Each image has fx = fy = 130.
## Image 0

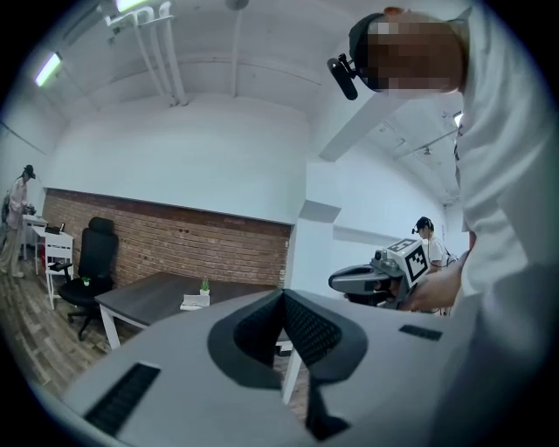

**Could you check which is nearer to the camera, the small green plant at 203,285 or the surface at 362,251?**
the small green plant at 203,285

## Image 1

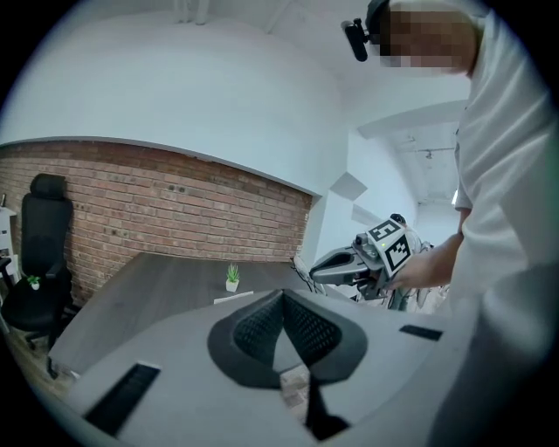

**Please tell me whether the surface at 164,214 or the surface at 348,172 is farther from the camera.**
the surface at 348,172

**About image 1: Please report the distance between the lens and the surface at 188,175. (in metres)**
0.74 metres

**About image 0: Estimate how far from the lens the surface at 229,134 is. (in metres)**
1.27 metres

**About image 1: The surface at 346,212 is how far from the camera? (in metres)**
1.23 metres

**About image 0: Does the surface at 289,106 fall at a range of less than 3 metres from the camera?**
yep

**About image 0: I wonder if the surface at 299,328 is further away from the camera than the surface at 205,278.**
nope

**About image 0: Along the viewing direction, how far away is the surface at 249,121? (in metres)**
1.35 metres

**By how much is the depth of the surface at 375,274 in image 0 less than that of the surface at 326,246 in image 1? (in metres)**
0.95 metres

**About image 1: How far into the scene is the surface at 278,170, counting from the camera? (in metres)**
0.90 metres

